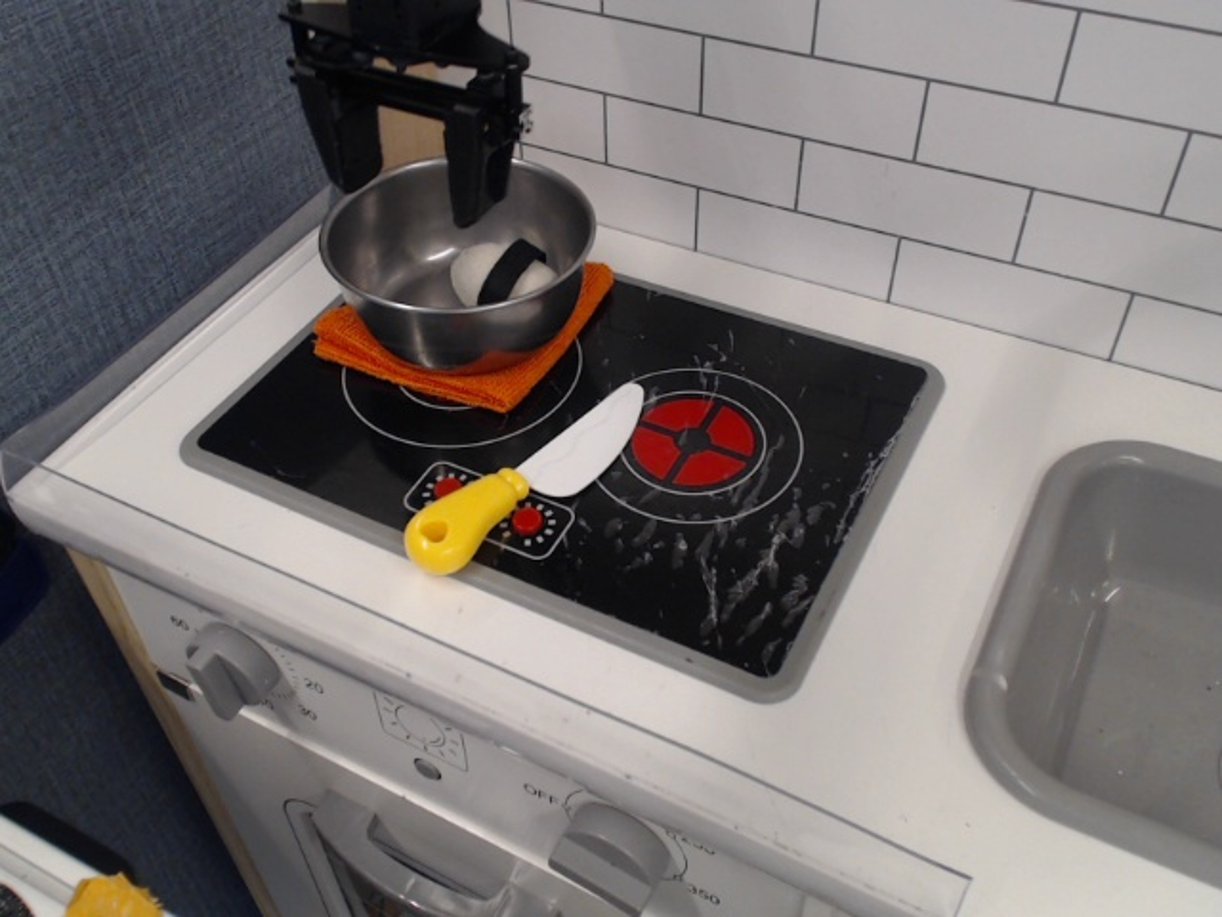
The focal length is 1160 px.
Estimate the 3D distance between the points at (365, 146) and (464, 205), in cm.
6.0
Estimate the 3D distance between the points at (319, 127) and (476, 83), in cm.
7.1
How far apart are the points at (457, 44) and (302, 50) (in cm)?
7.0
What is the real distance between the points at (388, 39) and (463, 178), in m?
0.054
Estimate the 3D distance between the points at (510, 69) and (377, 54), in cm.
5.0
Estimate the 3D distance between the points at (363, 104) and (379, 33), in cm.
5.1
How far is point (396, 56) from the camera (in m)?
0.409
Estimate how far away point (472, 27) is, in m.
0.422
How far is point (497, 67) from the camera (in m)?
0.399
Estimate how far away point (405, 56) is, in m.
0.408
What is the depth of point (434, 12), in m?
0.409
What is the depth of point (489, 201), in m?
0.452
